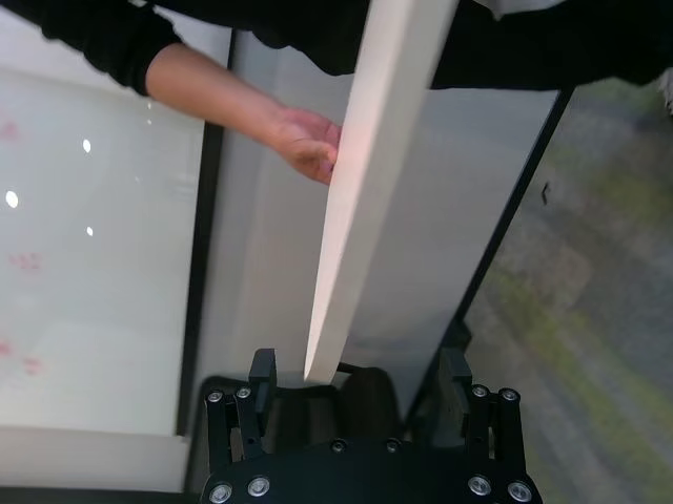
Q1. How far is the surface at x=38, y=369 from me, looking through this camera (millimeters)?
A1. 1512

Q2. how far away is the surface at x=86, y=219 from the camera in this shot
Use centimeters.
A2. 126.2

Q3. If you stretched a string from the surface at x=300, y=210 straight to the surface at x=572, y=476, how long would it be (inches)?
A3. 41.2

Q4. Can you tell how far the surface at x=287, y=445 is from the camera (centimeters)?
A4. 155.7

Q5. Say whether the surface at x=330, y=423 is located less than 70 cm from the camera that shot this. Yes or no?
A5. No

